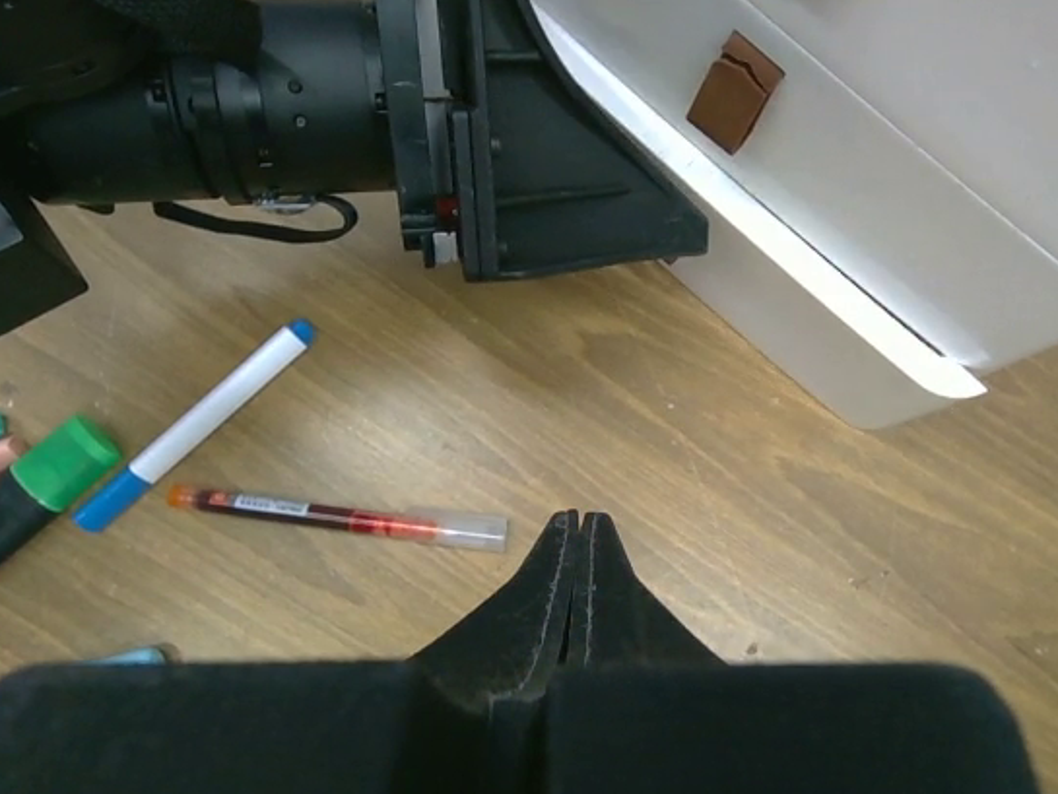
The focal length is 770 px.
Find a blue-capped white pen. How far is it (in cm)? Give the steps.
Location: (272, 358)
Edges: (82, 527), (310, 324)
Size in the image = sqrt((310 - 82)^2 + (527 - 324)^2) = 305 px
Actual size: about 12.4 cm
Depth = focal length * actual size / size in the image = 770 * 12.4 / 305 = 31.3 cm
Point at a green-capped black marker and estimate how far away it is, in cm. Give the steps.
Location: (78, 455)
Edges: (13, 464), (57, 515)
Size in the image = sqrt((57 - 13)^2 + (515 - 464)^2) = 67 px
Actual size: about 2.7 cm
Depth = focal length * actual size / size in the image = 770 * 2.7 / 67 = 31.0 cm
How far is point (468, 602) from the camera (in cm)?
32.8
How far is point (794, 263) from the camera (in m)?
0.288
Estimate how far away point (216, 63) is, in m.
0.199
